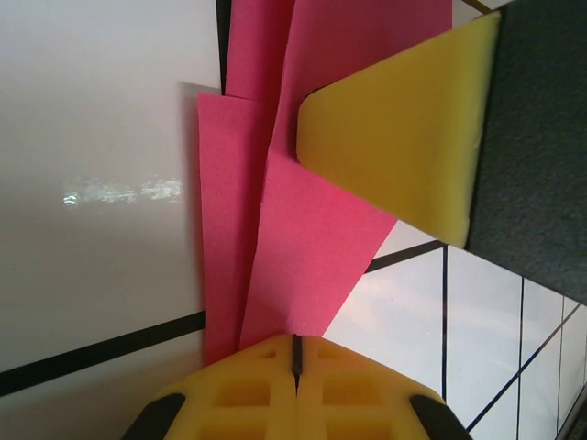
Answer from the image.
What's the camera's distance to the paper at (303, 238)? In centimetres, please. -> About 9.4 centimetres
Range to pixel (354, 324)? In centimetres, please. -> About 11.6 centimetres
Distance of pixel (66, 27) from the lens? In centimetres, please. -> About 6.0 centimetres
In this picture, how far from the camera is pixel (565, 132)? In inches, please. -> About 1.9 inches
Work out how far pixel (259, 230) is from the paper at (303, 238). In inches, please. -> About 0.5 inches
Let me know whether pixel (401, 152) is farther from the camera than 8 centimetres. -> No
